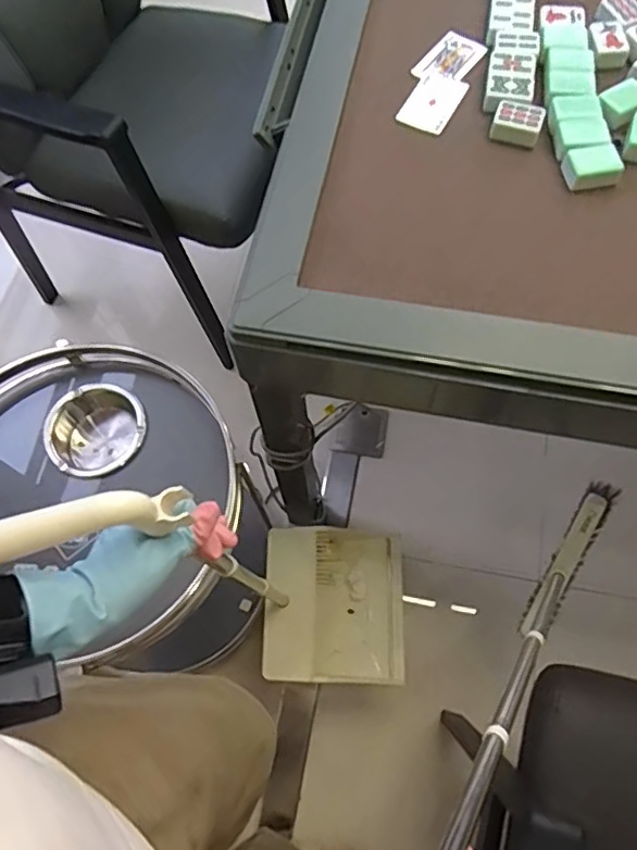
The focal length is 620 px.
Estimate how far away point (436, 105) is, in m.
0.770
